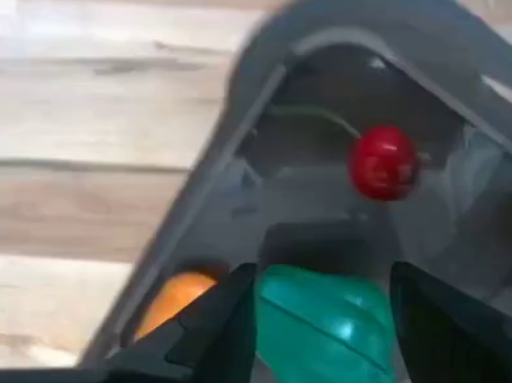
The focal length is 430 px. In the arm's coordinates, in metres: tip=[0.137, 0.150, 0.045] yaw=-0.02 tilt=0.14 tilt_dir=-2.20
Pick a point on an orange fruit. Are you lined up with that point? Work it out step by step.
Orange fruit: pixel (186, 285)
Where the gripper would land: (330, 187)
Offset right in the image: about -0.052 m
Offset up in the image: about -0.035 m
Image right, in the arm's axes = (cos(yaw), sin(yaw)) = (cos(-0.02), sin(-0.02)) = (1.000, -0.020)
Image up, in the arm's axes = (-sin(yaw), cos(yaw)) = (0.020, 1.000)
Move = offset right * image right + offset up * image up = -0.052 * (1.000, -0.020) + (-0.035) * (0.020, 1.000) = (-0.053, -0.034) m
Goal = tip + move = (0.137, 0.150) + (-0.053, -0.034) = (0.084, 0.116) m
Length of the move = sqrt((-0.053)^2 + (-0.034)^2) = 0.063 m
Lined up (within 0.02 m)? 0.063 >= 0.02, so no
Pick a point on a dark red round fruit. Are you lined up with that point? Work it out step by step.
Dark red round fruit: pixel (384, 158)
Where the gripper would land: (330, 187)
Offset right in the image: about 0.018 m
Offset up in the image: about 0.016 m
Image right, in the arm's axes = (cos(yaw), sin(yaw)) = (cos(-0.02), sin(-0.02)) = (1.000, -0.020)
Image up, in the arm's axes = (-sin(yaw), cos(yaw)) = (0.020, 1.000)
Move = offset right * image right + offset up * image up = 0.018 * (1.000, -0.020) + 0.016 * (0.020, 1.000) = (0.018, 0.016) m
Goal = tip + move = (0.137, 0.150) + (0.018, 0.016) = (0.155, 0.166) m
Length of the move = sqrt(0.018^2 + 0.016^2) = 0.024 m
Lined up (within 0.02 m)? 0.024 >= 0.02, so no
